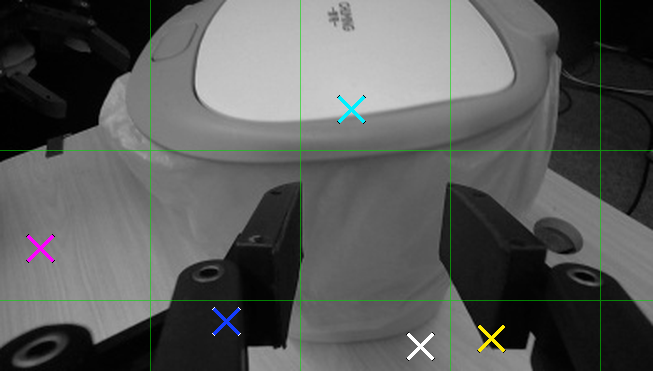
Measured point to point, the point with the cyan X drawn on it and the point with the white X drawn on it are twenty-six centimetres apart.
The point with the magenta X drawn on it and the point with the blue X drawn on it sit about forty-nine centimetres from each other.
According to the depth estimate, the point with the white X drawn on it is thirty-two centimetres from the camera.
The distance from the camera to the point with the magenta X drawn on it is forty-two centimetres.
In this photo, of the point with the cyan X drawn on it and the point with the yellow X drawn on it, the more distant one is the point with the cyan X drawn on it.
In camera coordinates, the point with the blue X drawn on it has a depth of six centimetres.
